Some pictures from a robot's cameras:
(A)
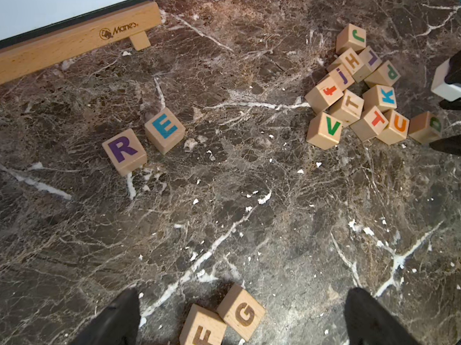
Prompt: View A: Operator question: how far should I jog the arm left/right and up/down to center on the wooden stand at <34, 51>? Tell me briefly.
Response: 17 cm left and 6 cm up, then it's aligned.

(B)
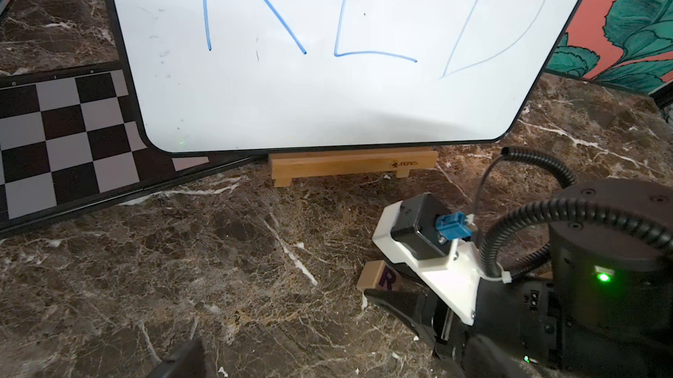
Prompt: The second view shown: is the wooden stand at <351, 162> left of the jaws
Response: No.

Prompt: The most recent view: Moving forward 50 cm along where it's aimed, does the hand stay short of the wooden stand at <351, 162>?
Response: No.

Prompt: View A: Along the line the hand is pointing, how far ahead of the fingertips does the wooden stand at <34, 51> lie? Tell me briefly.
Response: The wooden stand at <34, 51>: 16 cm.

